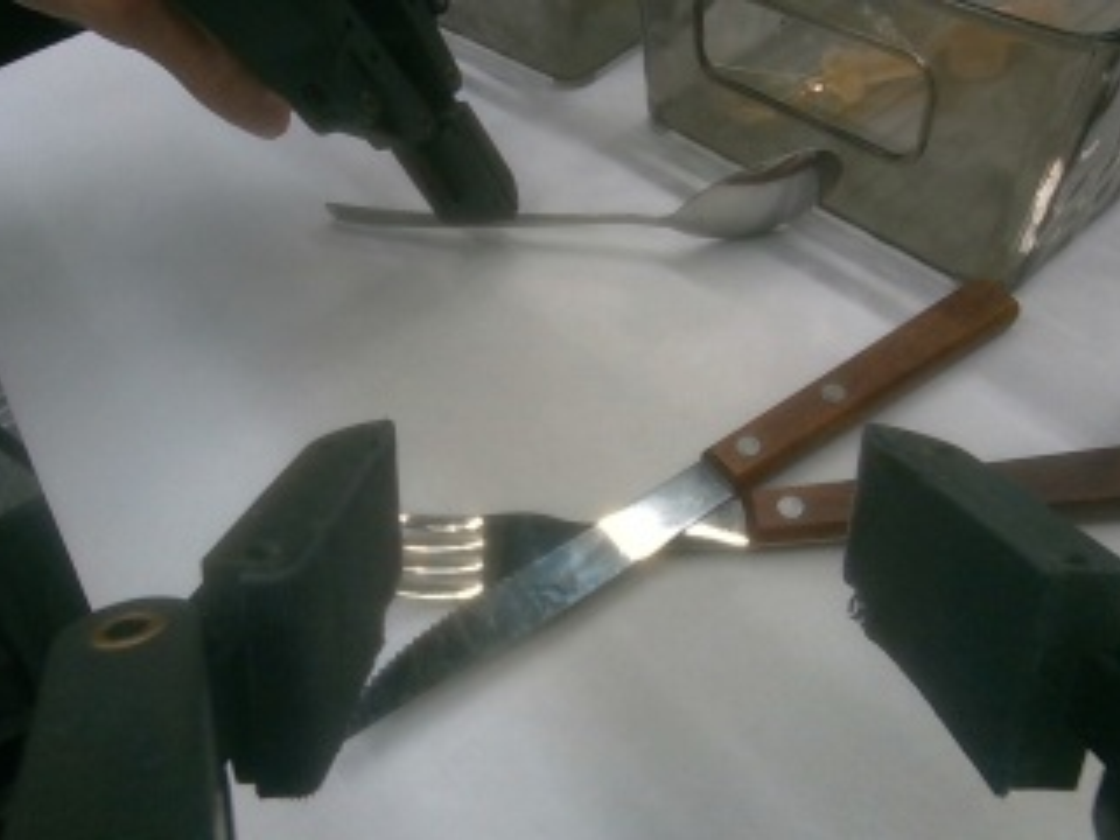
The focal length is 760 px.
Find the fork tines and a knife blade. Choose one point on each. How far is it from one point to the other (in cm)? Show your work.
Fork tines: pixel (449, 544), depth ~ 19.6 cm
Knife blade: pixel (586, 568), depth ~ 18.5 cm
Difference across the image ~ 3.5 cm
Depth difference = 19.6 - 18.5 = 1.1 cm
Distance = sqrt(difference across the image**2 + depth difference**2) = sqrt(3.5**2 + 1.1**2) = 3.7 cm
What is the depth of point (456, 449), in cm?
21.6
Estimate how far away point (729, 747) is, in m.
0.159
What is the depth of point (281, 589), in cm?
6.6
